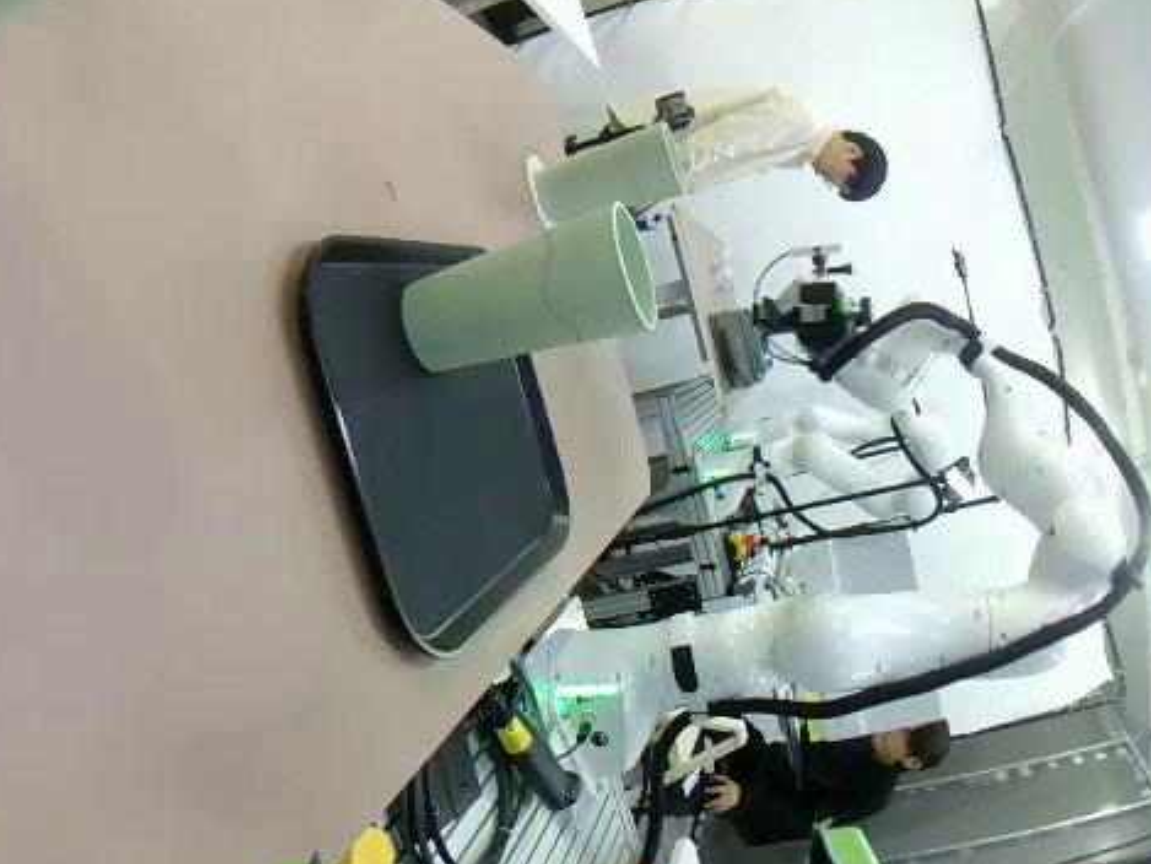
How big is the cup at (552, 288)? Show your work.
Actual size ≈ 16.4 cm
Endpoints: (405, 333), (647, 260)
Apparent size = √((647 − 405)² + (333 − 260)²) = 253 px
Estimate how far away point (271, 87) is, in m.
0.46
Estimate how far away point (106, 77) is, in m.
0.32
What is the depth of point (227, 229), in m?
0.40
